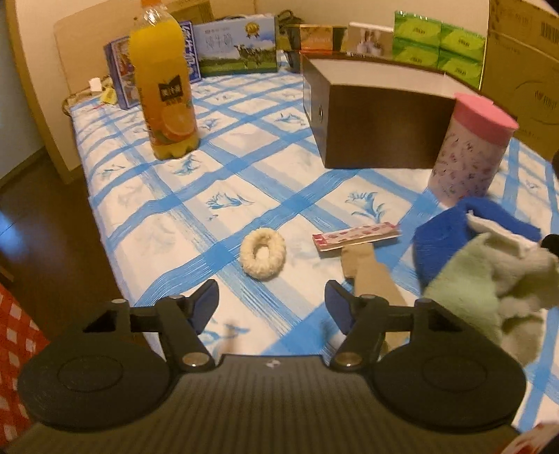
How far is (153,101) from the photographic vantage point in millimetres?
326

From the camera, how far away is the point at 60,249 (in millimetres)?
976

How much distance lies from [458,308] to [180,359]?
0.591 feet

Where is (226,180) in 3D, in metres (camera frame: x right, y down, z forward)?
(-0.060, -0.053, 0.335)

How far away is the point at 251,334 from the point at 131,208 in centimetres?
23.0

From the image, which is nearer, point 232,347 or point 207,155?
point 232,347

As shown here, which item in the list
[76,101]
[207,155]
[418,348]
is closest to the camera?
[418,348]

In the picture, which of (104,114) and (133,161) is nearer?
(133,161)

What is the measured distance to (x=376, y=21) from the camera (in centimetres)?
95.3

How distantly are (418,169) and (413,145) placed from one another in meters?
0.046

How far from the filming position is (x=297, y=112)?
48.4 centimetres

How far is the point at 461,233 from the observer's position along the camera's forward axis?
18.2 cm

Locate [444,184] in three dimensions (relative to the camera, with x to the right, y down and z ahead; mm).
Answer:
(219, -46, 276)

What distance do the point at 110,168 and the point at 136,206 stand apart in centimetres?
15.6

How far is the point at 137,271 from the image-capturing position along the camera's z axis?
236 mm

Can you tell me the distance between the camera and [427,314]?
0.078 metres

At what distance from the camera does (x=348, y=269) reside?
216 mm

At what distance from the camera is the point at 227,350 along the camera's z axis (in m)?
0.179

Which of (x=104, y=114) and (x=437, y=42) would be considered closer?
(x=437, y=42)

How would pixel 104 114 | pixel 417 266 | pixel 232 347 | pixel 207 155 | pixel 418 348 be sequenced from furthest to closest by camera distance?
pixel 104 114
pixel 207 155
pixel 417 266
pixel 232 347
pixel 418 348

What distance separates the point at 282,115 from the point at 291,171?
0.194 m

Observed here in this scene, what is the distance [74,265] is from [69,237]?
214 mm

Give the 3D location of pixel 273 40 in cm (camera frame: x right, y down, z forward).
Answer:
(0.4, -56.7, 68.0)
